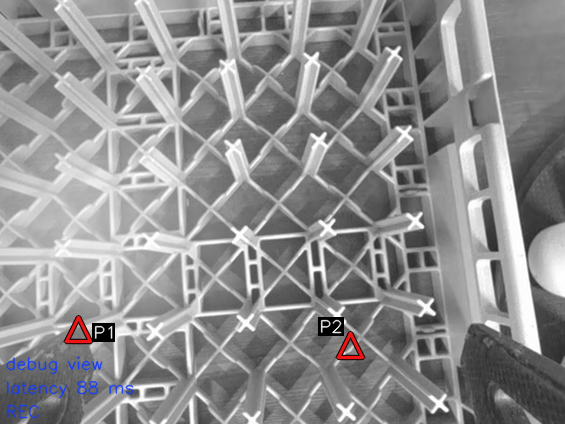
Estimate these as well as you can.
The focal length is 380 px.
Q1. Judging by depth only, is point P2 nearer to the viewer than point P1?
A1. No

